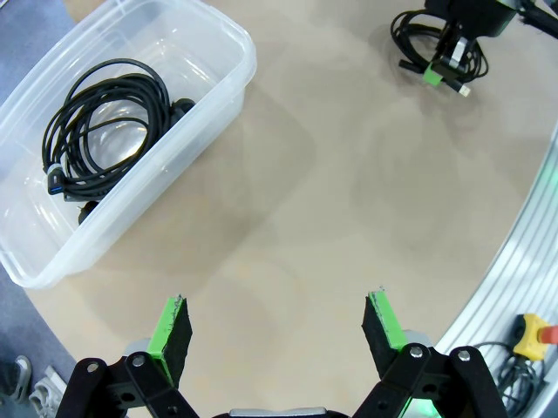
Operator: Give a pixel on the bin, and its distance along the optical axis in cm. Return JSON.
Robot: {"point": [235, 77], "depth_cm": 25.7}
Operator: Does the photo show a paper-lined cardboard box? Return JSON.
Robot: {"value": false}
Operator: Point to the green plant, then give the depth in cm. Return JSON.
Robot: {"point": null, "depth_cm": null}
